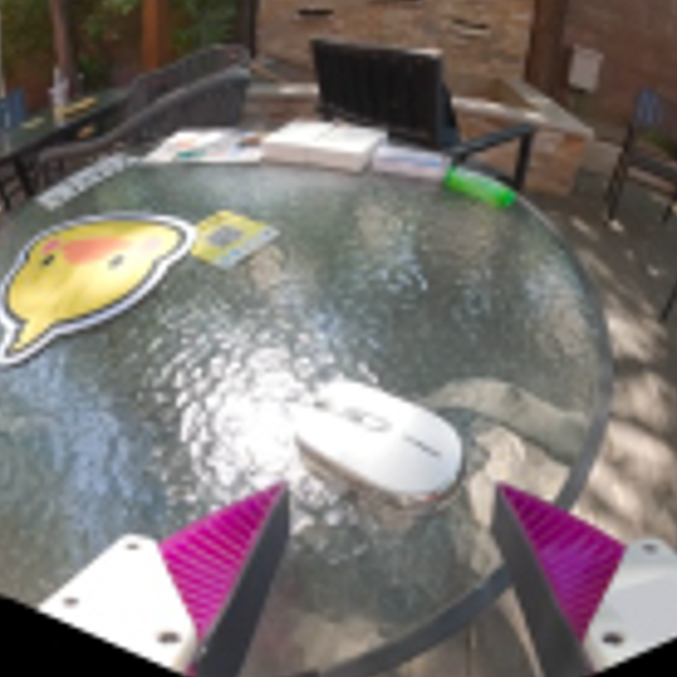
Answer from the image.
the dark laptop @ (x=385, y=100) minus the mouse @ (x=380, y=439) depth ... 29.8 inches
the flat yellow mat @ (x=85, y=282) depth from viewpoint ... 14.3 inches
pixel (x=228, y=154) distance from viewpoint ... 23.4 inches
nearer of pixel (x=188, y=17) and pixel (x=532, y=546) ... Pixel (x=532, y=546)
